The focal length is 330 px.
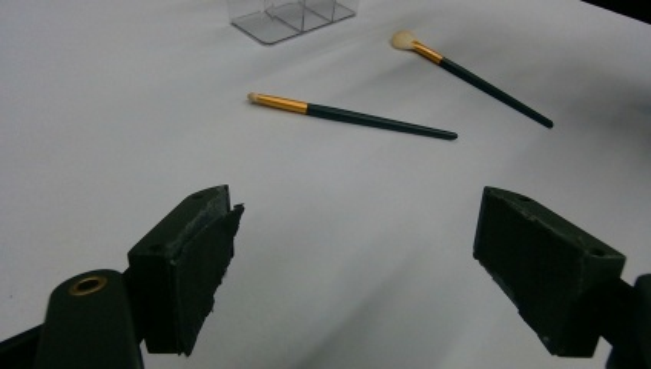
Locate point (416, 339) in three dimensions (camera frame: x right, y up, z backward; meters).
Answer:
(0.041, -0.070, -0.151)

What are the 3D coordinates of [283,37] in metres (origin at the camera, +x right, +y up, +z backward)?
(-0.039, 0.135, -0.305)

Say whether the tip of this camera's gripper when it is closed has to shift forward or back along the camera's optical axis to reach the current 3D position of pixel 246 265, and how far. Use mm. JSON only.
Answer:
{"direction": "forward", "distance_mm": 50}

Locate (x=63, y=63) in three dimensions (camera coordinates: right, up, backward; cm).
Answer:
(-19.6, 9.0, -24.8)

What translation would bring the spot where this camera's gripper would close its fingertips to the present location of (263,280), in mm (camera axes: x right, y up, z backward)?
(-39, -38, -46)

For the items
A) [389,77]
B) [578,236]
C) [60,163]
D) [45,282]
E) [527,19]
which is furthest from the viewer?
[527,19]

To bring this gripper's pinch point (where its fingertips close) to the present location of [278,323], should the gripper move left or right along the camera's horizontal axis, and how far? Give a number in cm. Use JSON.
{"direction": "left", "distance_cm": 3.0}

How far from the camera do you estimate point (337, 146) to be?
0.738 ft

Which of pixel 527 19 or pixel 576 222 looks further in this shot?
pixel 527 19

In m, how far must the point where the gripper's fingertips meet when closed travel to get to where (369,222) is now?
0.078

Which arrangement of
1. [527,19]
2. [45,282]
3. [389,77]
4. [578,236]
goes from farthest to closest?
1. [527,19]
2. [389,77]
3. [45,282]
4. [578,236]

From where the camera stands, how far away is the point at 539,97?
29.6cm

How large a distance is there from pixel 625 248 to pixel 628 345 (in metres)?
0.186

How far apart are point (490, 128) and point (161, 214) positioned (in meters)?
0.238

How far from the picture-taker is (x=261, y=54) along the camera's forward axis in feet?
0.942

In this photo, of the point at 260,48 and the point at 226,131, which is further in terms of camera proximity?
the point at 260,48

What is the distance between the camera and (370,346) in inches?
5.75

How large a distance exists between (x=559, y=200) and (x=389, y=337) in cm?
15.4

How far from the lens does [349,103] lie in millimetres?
257

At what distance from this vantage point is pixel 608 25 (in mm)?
425

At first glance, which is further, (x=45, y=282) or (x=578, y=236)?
(x=45, y=282)

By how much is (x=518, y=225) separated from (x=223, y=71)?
0.809 ft

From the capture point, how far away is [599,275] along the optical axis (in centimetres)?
6.5

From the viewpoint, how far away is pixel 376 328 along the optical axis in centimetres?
15.2

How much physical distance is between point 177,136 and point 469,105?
0.225 metres

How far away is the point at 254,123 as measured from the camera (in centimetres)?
23.0

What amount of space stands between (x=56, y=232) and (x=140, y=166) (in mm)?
53
